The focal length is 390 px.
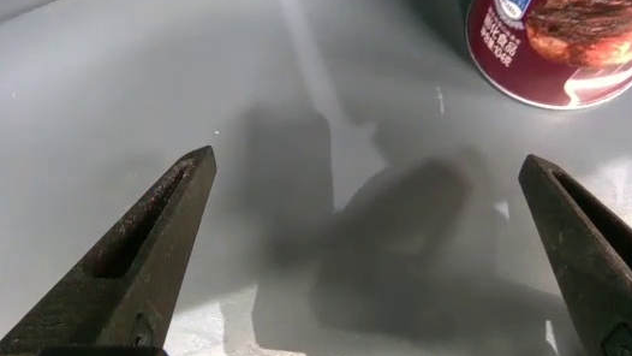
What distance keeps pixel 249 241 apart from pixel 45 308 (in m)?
0.076

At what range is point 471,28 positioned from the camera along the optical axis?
142 millimetres

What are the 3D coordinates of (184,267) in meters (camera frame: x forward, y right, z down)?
(0.109, -0.036, 0.025)

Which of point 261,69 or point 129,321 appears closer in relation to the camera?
point 129,321

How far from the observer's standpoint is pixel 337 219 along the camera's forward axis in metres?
0.142

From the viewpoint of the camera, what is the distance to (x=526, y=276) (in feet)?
0.409

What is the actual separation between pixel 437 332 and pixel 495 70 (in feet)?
0.304

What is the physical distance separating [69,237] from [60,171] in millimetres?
29

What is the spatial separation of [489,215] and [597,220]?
1.63 inches

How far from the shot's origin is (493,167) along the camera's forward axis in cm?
13.6

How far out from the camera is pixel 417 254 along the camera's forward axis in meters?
0.133

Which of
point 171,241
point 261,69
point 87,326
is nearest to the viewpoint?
point 87,326

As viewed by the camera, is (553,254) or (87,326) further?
(553,254)

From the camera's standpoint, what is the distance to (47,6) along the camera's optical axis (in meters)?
0.192

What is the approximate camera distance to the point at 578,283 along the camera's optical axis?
0.093 metres

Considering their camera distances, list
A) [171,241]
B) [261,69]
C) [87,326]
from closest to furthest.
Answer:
[87,326] < [171,241] < [261,69]

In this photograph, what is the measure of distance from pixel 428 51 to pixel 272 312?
114 millimetres

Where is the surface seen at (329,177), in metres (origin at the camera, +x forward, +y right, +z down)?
(0.146, 0.005, 0.000)

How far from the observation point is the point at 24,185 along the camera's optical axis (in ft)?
0.553

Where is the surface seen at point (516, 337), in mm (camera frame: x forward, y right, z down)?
(121, 64, 51)

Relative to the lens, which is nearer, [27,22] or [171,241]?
[171,241]

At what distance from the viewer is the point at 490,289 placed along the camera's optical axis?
0.414ft

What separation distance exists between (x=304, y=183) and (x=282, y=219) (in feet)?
0.051
